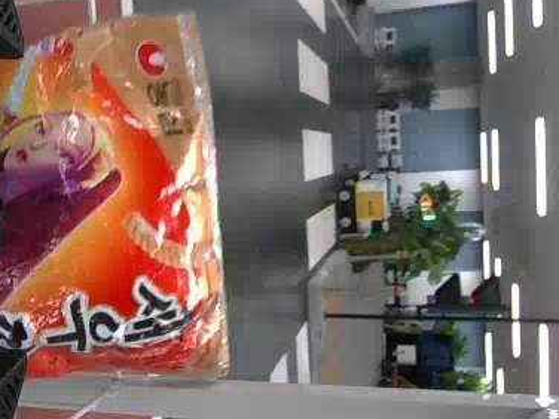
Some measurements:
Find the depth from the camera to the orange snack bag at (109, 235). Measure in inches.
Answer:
8.6 inches
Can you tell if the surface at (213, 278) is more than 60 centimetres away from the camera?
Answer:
no
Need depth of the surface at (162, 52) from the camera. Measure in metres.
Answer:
0.253 metres
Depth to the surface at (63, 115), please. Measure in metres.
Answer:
0.222 metres
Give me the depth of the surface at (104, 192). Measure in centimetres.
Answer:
22.0 centimetres
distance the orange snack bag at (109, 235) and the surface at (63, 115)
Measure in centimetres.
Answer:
5.0 centimetres
